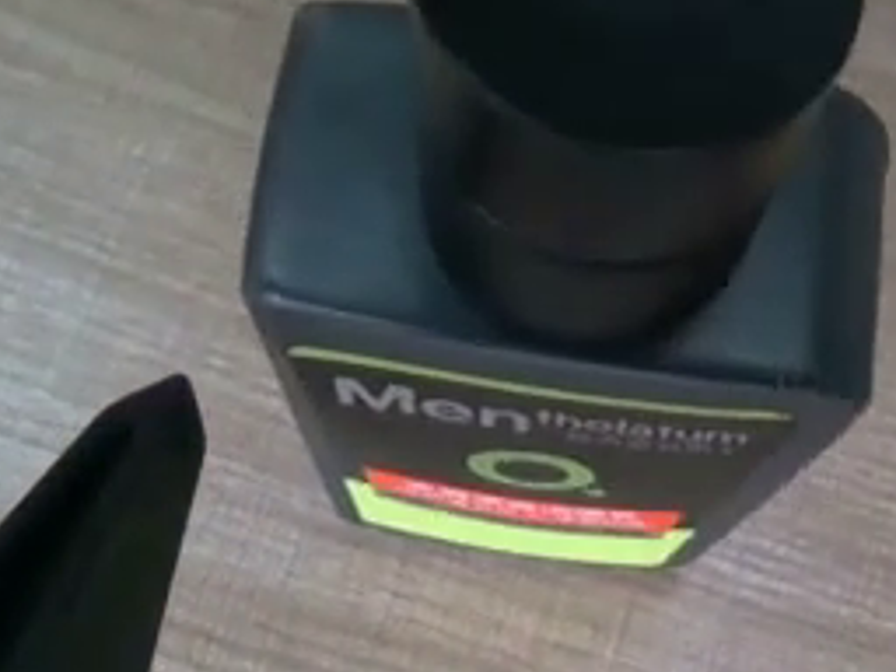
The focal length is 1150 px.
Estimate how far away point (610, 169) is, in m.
0.080
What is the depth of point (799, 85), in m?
0.080
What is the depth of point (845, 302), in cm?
11.1
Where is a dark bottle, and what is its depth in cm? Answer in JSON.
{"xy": [565, 274], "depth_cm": 9.5}
